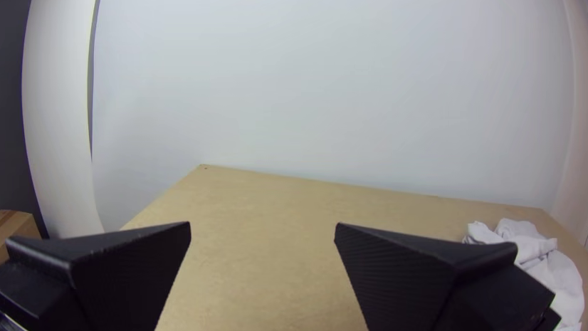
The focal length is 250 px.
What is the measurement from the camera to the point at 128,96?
53.3 centimetres

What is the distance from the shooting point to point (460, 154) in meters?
0.572

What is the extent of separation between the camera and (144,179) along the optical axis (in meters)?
0.603

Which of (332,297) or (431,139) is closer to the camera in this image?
(332,297)

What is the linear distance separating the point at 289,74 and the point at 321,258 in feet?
1.275

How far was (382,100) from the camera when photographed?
0.535 m

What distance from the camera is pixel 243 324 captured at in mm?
191

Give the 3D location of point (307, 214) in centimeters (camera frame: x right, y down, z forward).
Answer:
(2.5, 8.4, 41.8)

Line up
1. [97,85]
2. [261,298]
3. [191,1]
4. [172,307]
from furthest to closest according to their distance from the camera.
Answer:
1. [97,85]
2. [191,1]
3. [261,298]
4. [172,307]

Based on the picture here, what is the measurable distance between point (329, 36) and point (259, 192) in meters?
0.371

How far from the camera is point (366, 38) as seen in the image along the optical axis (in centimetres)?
49.1

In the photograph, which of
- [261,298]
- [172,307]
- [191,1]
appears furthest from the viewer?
[191,1]

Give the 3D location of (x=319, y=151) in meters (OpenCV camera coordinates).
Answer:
(0.061, -0.033, 0.572)

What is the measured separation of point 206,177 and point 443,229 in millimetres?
505

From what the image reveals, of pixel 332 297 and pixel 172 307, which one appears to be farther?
pixel 332 297

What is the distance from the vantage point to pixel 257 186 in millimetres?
502

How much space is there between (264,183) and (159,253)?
1.484 feet

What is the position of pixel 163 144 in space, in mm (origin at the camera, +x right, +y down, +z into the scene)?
(-335, -56, 571)

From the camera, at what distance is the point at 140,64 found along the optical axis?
50.7 centimetres

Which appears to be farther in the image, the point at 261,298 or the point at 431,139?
the point at 431,139

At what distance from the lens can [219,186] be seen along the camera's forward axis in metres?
0.478

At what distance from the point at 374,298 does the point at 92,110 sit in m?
0.814

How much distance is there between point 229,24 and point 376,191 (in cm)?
51.6
